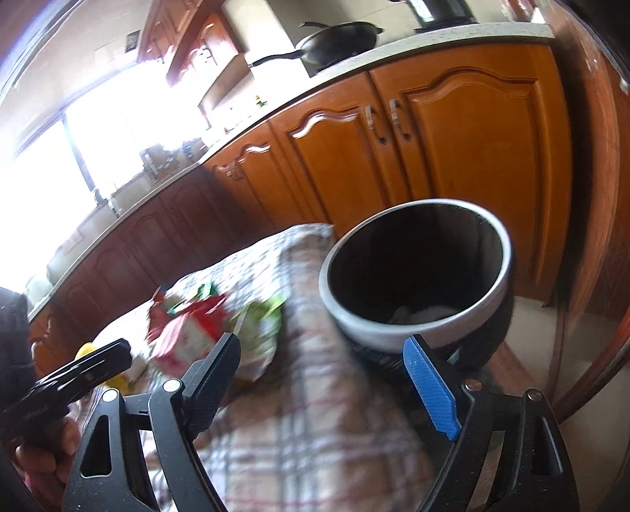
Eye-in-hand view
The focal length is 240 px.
estimated depth of the round bin at (417,276) (mm) = 330
distance the round bin at (417,276) to point (501,290) (mm) = 180
nearest to cam (point (342,141)|point (455,235)) = point (455,235)
more remote of point (237,232) and point (135,258) = point (237,232)
farther from viewpoint point (372,342) vs point (144,243) = point (144,243)
depth at point (501,290) (mm) = 150
